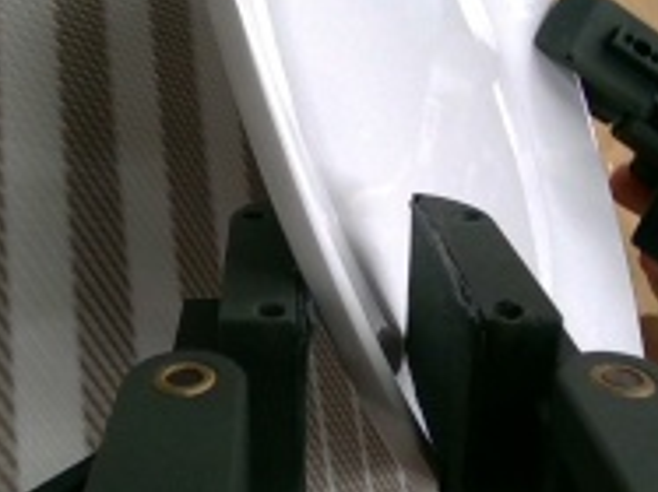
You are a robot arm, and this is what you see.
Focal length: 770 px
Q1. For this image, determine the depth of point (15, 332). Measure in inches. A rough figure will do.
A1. 4 inches

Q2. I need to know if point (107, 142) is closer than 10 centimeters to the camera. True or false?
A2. false

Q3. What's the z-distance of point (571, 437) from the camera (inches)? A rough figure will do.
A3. 3 inches

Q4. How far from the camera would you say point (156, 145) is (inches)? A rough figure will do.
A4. 6 inches

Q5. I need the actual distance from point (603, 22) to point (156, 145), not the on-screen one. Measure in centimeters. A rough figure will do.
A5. 16 centimeters

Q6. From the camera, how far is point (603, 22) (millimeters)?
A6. 237 millimeters

